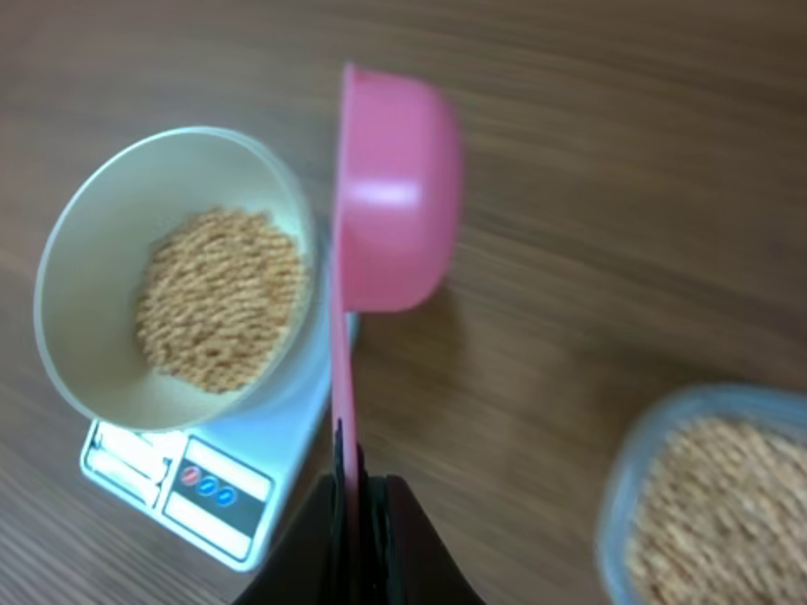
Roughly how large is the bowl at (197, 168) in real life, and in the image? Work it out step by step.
Physical span ≈ 16.6 cm
Edges: (126, 427), (226, 129)
Span in the image = √((226 − 126)² + (427 − 129)²) = 314 px
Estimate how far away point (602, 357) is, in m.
0.309
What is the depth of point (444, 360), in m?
0.334
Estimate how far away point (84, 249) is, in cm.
32.7
